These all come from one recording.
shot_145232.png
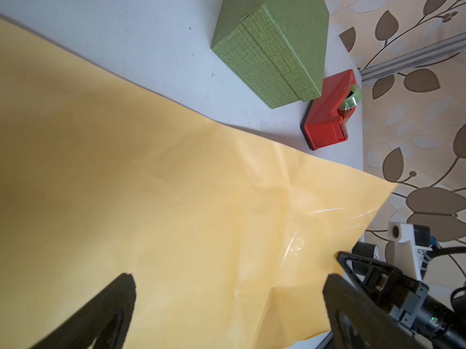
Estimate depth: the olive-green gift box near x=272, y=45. ~0.199m
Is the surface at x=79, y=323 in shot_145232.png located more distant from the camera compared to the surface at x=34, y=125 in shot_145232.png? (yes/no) No
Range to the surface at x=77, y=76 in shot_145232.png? ~0.136m
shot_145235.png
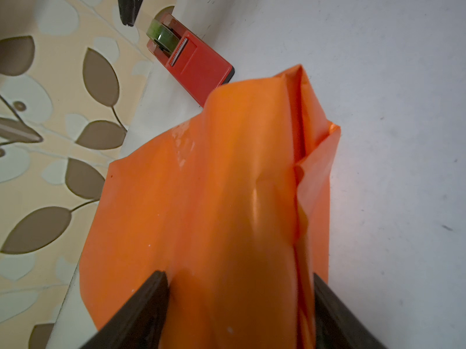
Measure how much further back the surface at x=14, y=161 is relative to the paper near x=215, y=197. ~0.302m
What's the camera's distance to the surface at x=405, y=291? ~0.097m
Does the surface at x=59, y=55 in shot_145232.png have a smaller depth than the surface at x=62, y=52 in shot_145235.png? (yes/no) Yes
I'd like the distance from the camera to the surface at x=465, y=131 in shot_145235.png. ~0.099m
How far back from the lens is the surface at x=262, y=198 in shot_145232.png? ~0.269m
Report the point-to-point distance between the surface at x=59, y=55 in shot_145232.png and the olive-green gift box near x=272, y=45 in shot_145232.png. ~0.179m
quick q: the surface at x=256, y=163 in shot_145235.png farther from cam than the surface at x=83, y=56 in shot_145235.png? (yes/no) No
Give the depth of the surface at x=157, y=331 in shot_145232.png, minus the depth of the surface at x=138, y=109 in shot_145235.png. -0.326m
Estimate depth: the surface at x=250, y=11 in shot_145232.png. ~0.179m
